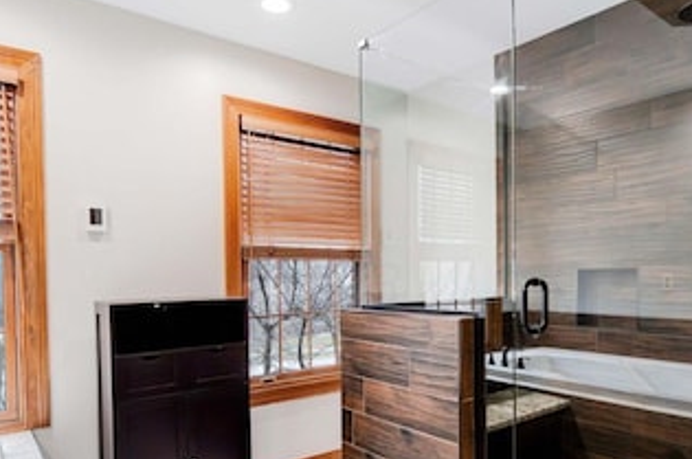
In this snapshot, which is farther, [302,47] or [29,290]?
[302,47]

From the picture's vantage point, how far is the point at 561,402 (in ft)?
7.63

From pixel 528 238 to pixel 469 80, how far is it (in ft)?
2.95

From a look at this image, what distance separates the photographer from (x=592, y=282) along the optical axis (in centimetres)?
251

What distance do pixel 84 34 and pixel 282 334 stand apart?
1874 millimetres

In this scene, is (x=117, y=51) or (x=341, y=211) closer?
(x=117, y=51)

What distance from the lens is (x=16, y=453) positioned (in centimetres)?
215

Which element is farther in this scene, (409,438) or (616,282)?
(616,282)

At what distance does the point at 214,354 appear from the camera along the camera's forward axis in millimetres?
2557

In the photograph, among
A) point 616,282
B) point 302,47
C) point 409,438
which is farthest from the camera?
point 302,47

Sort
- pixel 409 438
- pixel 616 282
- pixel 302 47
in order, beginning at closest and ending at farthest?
pixel 409 438
pixel 616 282
pixel 302 47

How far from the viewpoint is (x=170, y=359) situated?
2447mm

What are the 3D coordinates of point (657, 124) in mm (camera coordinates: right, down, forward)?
(1476, -478, 2374)

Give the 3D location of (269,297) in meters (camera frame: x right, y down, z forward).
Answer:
(-0.45, 0.44, 3.20)

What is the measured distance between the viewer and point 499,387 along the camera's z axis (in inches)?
77.7

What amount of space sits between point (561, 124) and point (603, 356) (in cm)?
123

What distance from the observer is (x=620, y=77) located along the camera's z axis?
256 cm

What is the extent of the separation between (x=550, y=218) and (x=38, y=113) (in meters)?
2.50

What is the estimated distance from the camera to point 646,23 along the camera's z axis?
7.94 feet

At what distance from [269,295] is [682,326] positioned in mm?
2216

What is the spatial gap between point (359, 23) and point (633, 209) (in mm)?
1732

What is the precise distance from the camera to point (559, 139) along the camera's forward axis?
107 inches

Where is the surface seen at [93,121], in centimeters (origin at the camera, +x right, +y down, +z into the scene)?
(-120, -49, 268)
